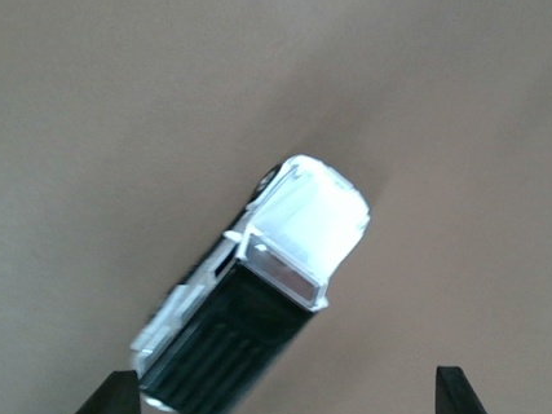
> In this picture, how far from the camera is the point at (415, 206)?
261 mm
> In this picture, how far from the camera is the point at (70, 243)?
247 mm
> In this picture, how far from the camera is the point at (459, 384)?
133 mm
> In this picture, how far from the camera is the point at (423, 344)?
282 mm
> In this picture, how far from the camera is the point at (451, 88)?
247 mm
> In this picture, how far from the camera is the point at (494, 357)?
290 mm
